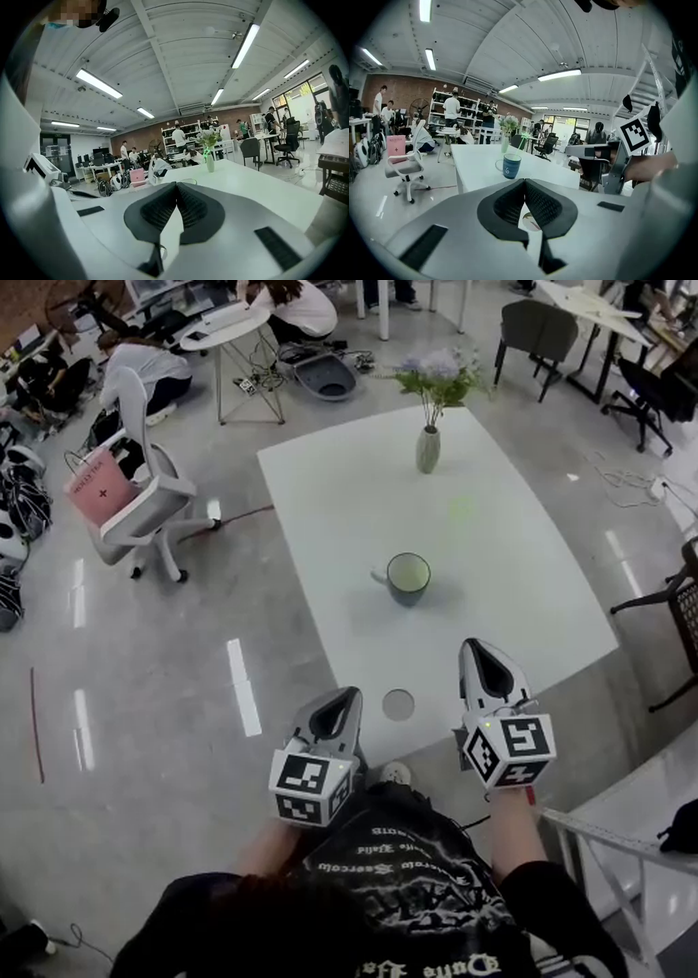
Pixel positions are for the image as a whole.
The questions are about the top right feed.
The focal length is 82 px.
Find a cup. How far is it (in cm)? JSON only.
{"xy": [511, 165], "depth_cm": 37.2}
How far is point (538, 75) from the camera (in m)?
2.910
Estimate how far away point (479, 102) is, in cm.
412.6
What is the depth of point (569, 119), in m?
5.263
